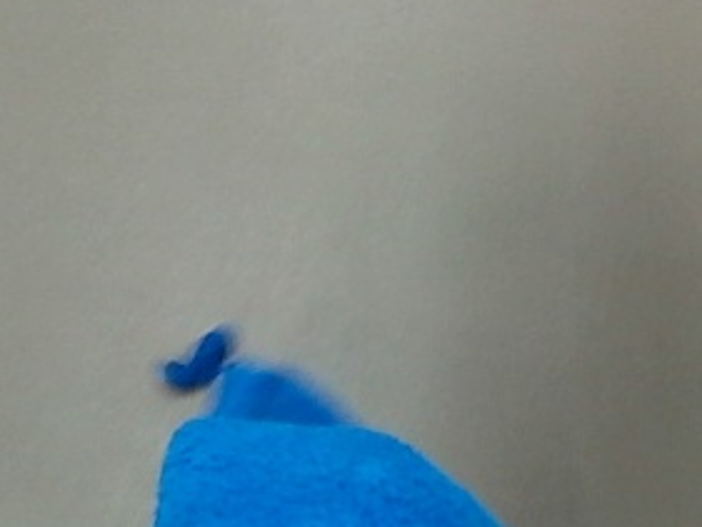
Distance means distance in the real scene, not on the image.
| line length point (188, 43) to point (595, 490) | 26.1 cm |
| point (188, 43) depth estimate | 44.2 cm |
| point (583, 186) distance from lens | 41.0 cm |
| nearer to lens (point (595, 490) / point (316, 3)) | Point (595, 490) |
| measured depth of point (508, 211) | 40.1 cm |
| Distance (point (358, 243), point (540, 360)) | 8.5 cm |
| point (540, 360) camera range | 36.6 cm |
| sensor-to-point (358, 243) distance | 39.0 cm |
